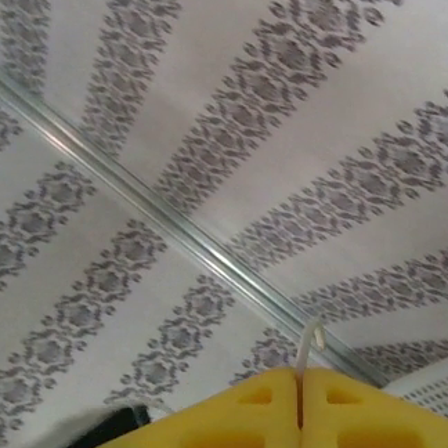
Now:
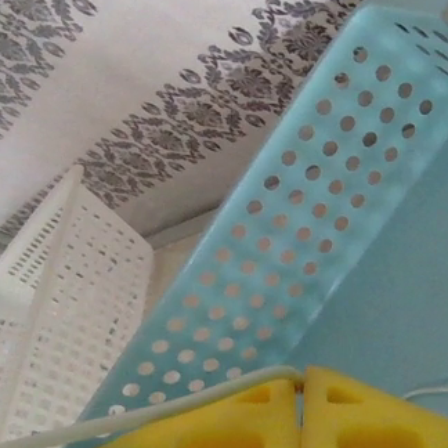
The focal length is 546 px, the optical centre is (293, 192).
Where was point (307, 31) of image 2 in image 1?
out of view
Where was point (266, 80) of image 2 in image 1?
out of view
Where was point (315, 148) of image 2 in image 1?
out of view
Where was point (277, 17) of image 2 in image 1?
out of view
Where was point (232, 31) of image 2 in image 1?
out of view
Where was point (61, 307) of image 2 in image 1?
out of view
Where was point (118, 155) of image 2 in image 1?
out of view
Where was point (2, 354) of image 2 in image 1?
out of view
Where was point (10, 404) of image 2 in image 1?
out of view
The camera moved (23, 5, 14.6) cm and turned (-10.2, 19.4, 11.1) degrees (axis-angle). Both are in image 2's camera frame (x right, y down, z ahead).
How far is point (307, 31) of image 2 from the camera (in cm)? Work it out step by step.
Match in image 1: out of view, so can't triangulate
Estimated depth ~ 30.4 cm
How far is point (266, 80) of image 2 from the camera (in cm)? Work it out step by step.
Match in image 1: out of view, so can't triangulate
Estimated depth ~ 35.1 cm
